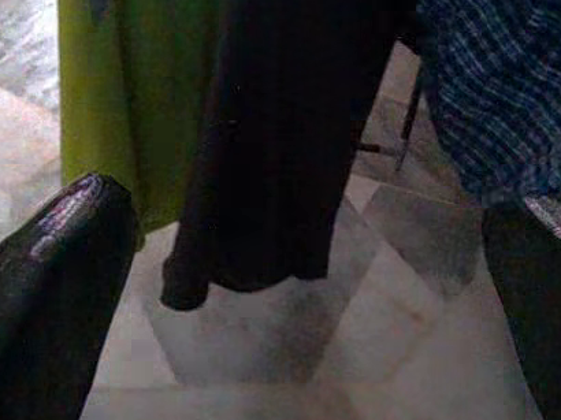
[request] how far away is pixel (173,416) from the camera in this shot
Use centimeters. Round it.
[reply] ~80 centimeters
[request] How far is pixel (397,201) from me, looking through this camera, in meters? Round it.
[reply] ~1.16 meters
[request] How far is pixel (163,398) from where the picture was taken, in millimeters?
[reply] ~817 millimeters
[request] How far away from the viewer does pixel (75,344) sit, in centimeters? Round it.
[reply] ~8 centimeters
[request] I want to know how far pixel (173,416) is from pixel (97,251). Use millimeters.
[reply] ~788 millimeters
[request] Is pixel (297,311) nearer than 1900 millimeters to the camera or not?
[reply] yes
